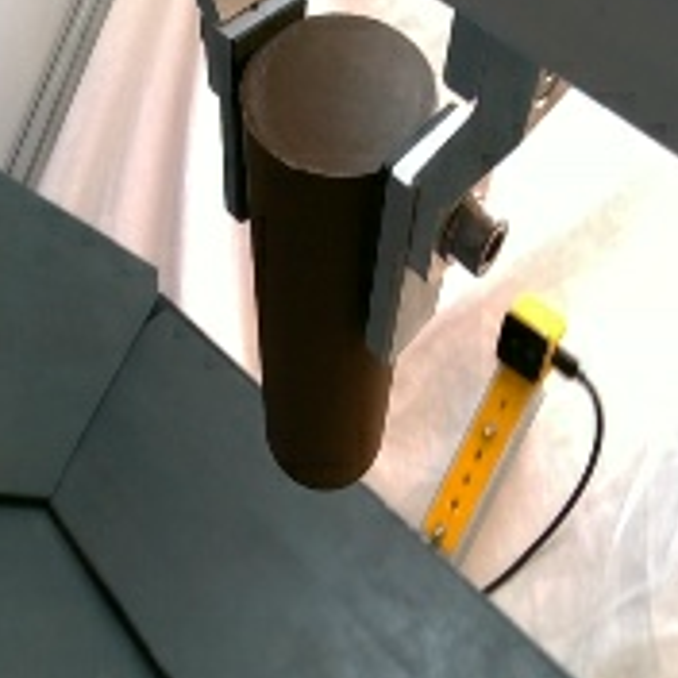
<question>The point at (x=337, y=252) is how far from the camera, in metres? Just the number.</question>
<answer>0.129</answer>
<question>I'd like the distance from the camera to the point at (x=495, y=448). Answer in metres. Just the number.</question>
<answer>0.537</answer>
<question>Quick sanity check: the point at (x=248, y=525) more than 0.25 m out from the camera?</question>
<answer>Yes.</answer>
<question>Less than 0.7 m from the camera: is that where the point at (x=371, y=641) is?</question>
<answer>Yes.</answer>
